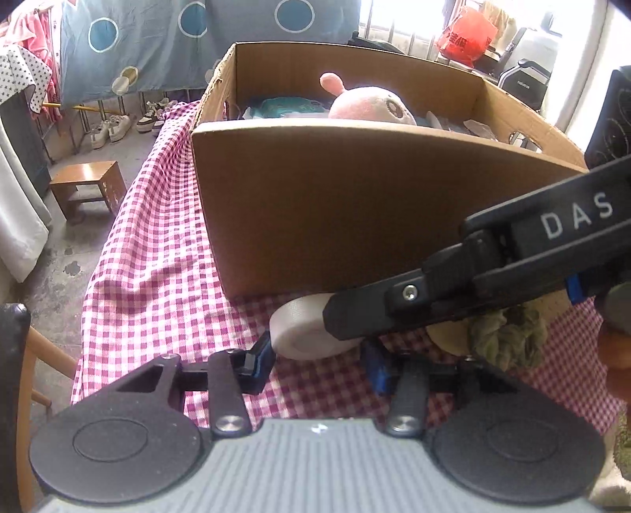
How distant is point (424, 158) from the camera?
0.128 metres

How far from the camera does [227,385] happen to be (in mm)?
78

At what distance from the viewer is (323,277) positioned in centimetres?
19.1

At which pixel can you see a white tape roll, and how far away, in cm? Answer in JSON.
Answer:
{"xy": [303, 329], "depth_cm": 12.1}

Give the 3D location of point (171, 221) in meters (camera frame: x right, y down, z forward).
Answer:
(-0.125, -0.040, 0.230)

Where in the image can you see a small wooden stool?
(89, 185)

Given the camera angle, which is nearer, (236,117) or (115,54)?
(236,117)

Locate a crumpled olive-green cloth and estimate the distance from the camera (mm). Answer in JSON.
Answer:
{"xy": [508, 334], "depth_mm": 165}

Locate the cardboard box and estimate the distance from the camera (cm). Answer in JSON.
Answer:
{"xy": [335, 205], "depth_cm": 14.3}

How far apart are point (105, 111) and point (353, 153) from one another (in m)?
2.115

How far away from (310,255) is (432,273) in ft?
0.318

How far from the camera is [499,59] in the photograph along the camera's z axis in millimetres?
1117

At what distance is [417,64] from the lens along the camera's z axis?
32.2 cm

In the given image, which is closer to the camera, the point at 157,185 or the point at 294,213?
the point at 294,213

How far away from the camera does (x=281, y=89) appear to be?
332 mm

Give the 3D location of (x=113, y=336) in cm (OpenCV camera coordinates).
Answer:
(-13.4, 4.5, 15.7)

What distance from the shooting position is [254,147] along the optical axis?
11.1 cm

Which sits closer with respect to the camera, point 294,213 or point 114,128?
point 294,213

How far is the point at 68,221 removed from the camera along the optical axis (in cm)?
85.2

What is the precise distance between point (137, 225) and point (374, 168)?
0.183 metres

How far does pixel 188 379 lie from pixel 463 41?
154.4 centimetres

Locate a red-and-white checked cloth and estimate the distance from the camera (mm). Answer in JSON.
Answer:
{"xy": [157, 276], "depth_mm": 189}
